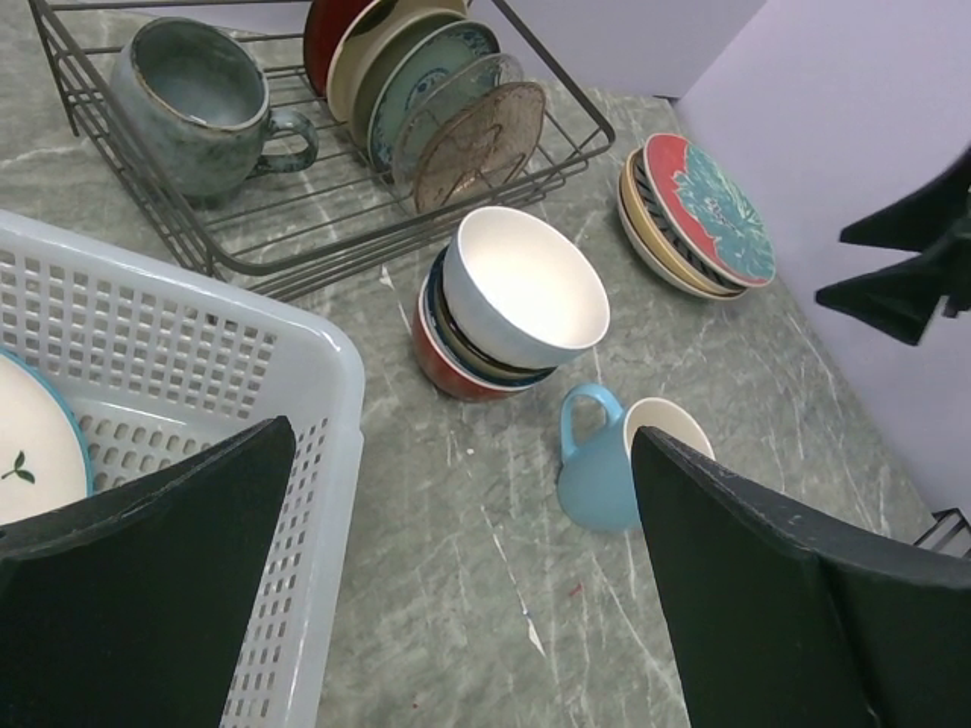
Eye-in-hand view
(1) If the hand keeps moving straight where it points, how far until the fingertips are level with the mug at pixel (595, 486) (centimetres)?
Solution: 12.8 centimetres
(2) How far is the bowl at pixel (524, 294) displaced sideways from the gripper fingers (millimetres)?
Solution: Right 32 millimetres
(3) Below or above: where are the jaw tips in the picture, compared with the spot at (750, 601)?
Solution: Above
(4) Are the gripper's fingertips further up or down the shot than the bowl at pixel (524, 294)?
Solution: Down
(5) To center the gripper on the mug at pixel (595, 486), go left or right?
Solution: Right
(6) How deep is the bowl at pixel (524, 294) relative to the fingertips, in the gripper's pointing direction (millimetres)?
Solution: 225 millimetres
